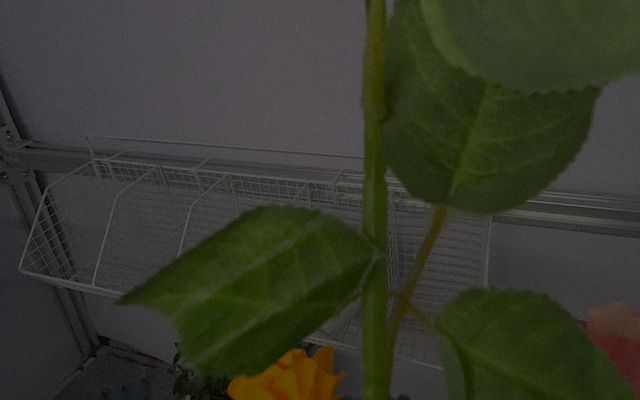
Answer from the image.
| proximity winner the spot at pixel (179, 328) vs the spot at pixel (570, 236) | The spot at pixel (179, 328). |
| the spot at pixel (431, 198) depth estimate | 2.9 inches. |
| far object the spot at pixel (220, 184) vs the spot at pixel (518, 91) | The spot at pixel (220, 184). |
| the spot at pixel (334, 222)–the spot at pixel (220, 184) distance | 20.0 inches. |
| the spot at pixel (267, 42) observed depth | 18.8 inches. |
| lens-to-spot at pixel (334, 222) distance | 3.1 inches. |
